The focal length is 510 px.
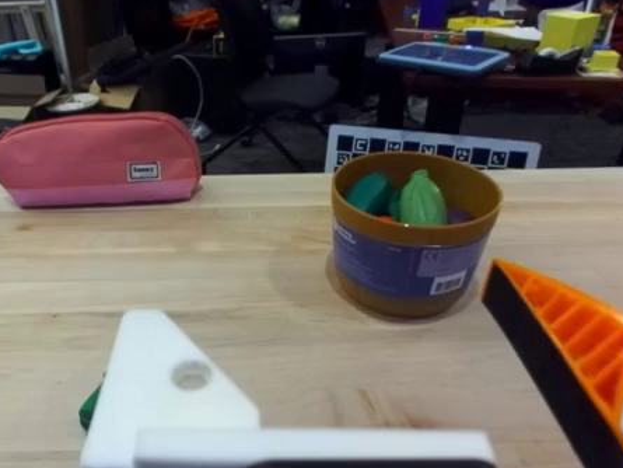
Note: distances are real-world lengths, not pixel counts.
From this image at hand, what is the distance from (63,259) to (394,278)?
0.32m

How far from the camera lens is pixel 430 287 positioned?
418mm

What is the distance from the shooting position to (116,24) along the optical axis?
3.65 metres

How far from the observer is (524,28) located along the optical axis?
1.89 m

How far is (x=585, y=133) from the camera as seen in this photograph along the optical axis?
330.0 centimetres

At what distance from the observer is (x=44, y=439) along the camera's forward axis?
1.040 ft

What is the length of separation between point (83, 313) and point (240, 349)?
0.475 feet

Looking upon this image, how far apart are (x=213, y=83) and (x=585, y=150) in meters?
2.19

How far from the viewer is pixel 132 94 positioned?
9.955 ft

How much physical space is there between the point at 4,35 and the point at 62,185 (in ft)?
11.60

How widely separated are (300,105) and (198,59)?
1079 millimetres

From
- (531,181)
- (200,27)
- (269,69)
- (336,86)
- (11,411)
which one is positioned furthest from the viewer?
(200,27)

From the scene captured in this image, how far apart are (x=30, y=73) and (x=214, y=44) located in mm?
1141

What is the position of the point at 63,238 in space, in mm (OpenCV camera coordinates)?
(-264, 5, 518)

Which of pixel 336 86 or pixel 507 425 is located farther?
pixel 336 86

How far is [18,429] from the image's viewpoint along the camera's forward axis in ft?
1.05

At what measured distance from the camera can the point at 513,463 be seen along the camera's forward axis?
0.33 metres

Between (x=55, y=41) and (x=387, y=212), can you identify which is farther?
(x=55, y=41)

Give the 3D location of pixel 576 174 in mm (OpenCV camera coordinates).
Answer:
(339, -76, 704)

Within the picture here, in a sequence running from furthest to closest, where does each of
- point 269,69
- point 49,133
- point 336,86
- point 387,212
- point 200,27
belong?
point 200,27 → point 269,69 → point 336,86 → point 49,133 → point 387,212

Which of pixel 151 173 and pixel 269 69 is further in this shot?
pixel 269 69

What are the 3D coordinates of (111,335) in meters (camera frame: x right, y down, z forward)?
(-0.164, 0.083, 0.402)

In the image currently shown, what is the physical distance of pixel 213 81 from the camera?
10.156 feet
